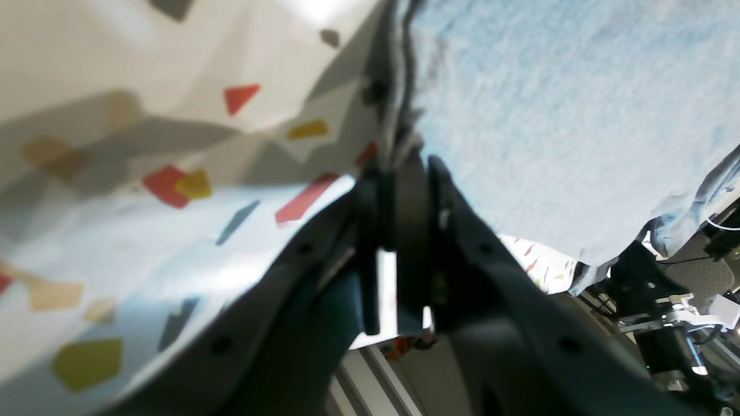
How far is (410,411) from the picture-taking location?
0.856 ft

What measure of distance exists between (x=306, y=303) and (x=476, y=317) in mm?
33

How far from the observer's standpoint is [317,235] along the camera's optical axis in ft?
0.301

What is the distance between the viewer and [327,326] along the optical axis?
8.5 cm

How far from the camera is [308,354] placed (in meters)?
0.078

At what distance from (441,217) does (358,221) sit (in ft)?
0.065

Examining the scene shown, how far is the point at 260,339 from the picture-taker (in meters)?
0.066

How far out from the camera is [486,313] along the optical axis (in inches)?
3.04

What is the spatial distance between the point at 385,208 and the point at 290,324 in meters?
0.040

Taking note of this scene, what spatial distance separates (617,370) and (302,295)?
0.053 metres

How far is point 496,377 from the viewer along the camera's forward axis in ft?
0.243

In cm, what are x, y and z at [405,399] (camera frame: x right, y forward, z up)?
(2.4, 26.7, -12.4)

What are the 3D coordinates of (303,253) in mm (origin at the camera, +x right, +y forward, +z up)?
(-13, 87, -9)

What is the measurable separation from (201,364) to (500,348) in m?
0.048

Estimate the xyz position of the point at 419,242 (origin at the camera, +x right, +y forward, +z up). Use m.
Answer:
(0.012, 0.096, -0.008)

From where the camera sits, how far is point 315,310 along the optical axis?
0.080 metres

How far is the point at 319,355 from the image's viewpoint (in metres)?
0.083
